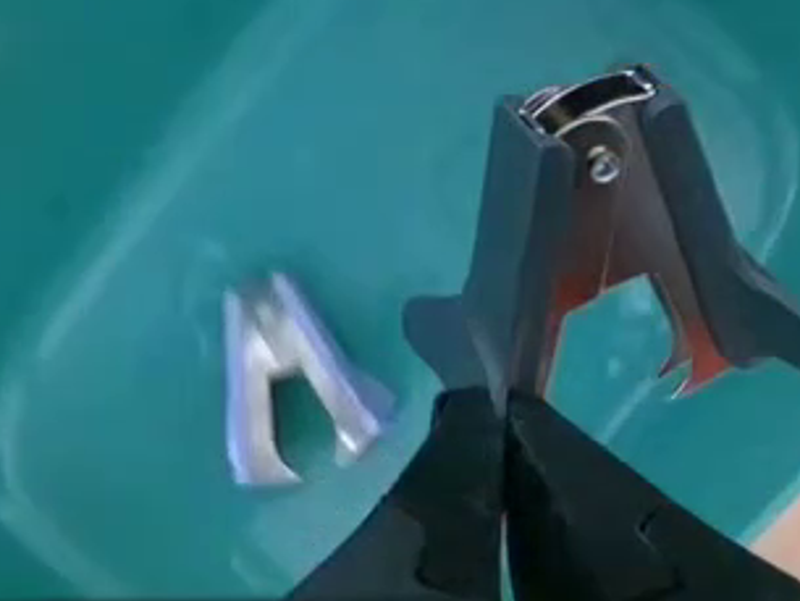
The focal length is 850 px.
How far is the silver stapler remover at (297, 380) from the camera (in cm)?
22.9
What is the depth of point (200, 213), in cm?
24.3
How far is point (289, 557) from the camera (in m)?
0.243
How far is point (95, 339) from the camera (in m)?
0.249
